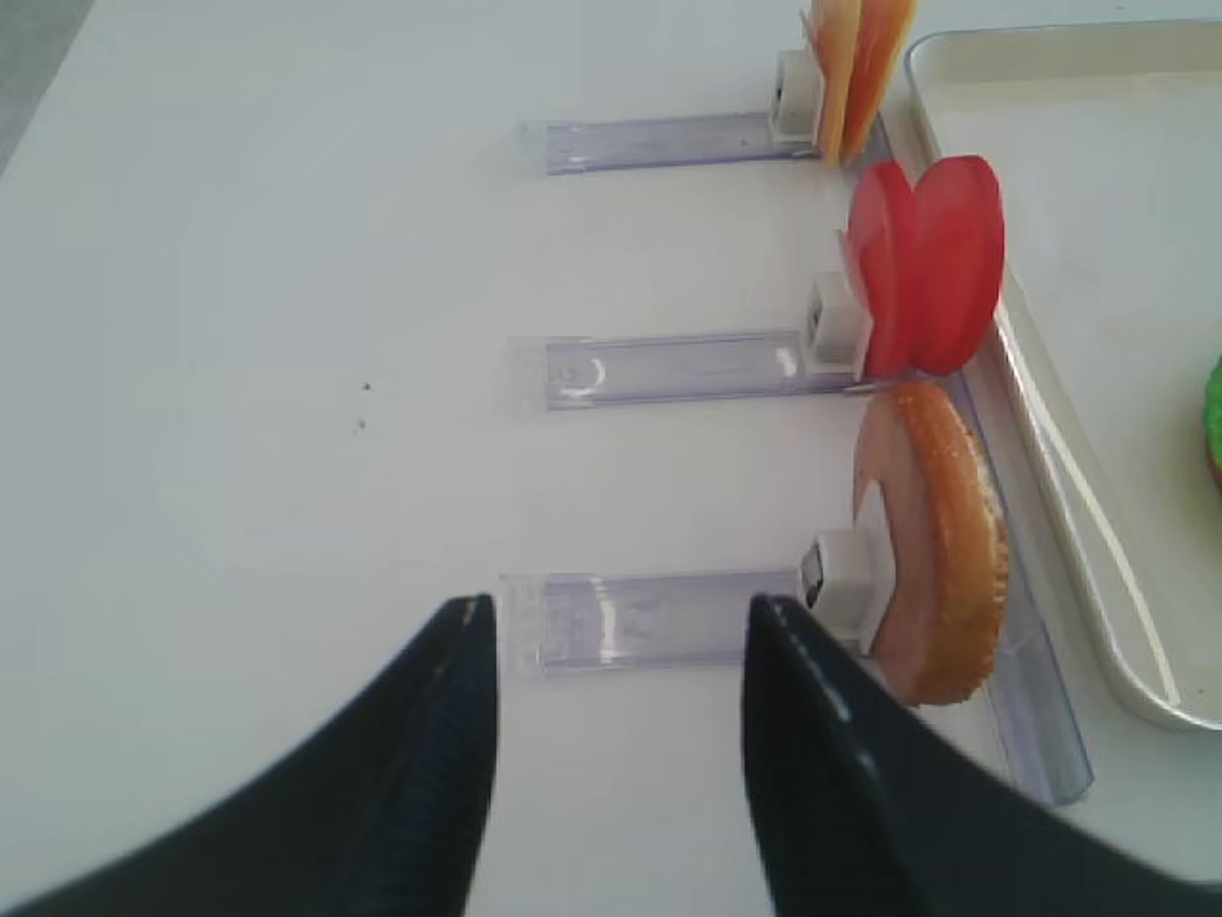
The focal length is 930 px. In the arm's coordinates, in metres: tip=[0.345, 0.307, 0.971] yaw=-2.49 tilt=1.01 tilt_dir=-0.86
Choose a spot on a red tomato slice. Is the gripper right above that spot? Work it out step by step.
Red tomato slice: at (961, 224)
Spot straight below the gripper: (672, 902)
Error right in the picture ≈ 0.115 m
Error up in the picture ≈ 0.205 m
Picture right, in the arm's axes = (cos(yaw), sin(yaw)) = (cos(-2.49), sin(-2.49)) = (-0.795, -0.606)
Picture up, in the arm's axes = (-sin(yaw), cos(yaw)) = (0.606, -0.795)
Move = error right × picture right + error up × picture up = 0.115 × (-0.795, -0.606) + 0.205 × (0.606, -0.795) = (0.033, -0.233) m
Target = tip + move = (0.345, 0.307) + (0.033, -0.233) = (0.378, 0.074) m
Length of the move = √(0.033² + (-0.233)²) = 0.235 m
Lined up (within 0.02 m)? 0.235 ≥ 0.02, so no
